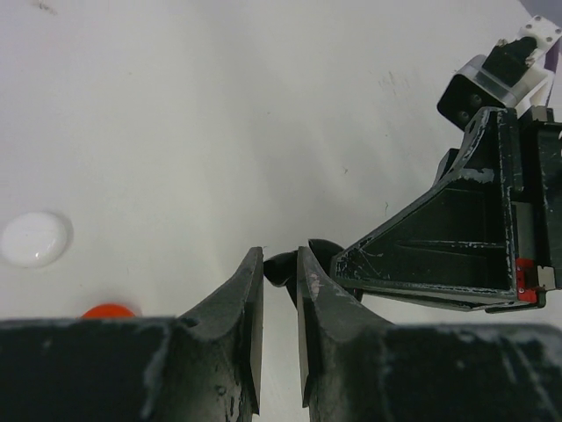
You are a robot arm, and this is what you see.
> In terms of distance to the camera, which is greater: the spot at <327, 28> or the spot at <169, 134>?
The spot at <327, 28>
> If I'm looking through this camera, how far away is the spot at <254, 140> in cm? Write numbers in words.
Thirty-seven centimetres
> What distance separates the spot at <0, 108> from the camera in cm? Write numbers in words.
Thirty-four centimetres
